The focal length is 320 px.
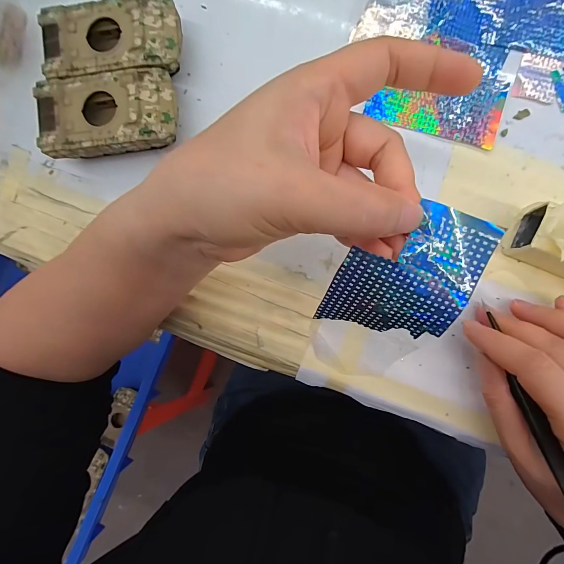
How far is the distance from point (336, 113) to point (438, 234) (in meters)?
0.067

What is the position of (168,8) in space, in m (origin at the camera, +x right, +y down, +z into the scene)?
(-0.077, -0.189, 0.235)

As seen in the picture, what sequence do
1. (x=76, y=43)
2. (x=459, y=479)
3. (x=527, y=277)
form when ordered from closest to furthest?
1. (x=527, y=277)
2. (x=76, y=43)
3. (x=459, y=479)

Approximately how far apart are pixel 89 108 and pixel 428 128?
239 millimetres

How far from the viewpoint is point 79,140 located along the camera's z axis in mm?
237

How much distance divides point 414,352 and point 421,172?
127 millimetres

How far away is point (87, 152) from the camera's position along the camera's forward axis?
24.6 cm

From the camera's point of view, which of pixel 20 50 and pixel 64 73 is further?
pixel 20 50

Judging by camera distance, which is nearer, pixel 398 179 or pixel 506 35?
pixel 398 179

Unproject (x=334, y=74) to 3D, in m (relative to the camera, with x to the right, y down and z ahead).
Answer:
(0.021, -0.080, 0.125)

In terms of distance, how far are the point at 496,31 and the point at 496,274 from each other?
16.9 centimetres

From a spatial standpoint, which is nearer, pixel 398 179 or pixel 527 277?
pixel 398 179

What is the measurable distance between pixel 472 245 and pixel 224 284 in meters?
0.159

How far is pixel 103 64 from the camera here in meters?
0.237

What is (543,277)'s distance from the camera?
203 mm

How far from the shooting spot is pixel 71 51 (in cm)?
24.1

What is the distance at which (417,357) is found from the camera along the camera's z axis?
0.703 feet

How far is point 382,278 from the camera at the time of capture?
140 mm

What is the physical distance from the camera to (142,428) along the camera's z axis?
76.3 centimetres

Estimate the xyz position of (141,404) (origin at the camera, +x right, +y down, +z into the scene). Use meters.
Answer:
(-0.206, 0.182, 0.488)

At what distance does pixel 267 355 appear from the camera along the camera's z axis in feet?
0.758

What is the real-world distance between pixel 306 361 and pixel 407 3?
0.866 ft

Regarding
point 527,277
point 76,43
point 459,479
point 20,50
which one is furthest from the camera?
point 459,479
